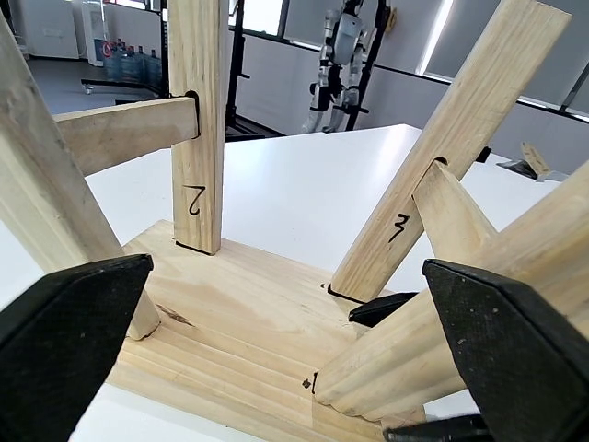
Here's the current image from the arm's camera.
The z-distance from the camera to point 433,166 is one hundred seventy-six millimetres.
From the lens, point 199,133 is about one hundred ninety-five millimetres away.
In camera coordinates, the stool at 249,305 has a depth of two hundred eleven millimetres.
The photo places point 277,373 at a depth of one hundred seventy-two millimetres.
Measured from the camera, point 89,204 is one hundred two millimetres away.
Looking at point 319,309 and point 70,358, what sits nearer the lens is point 70,358.
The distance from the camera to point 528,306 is sixty-one millimetres.
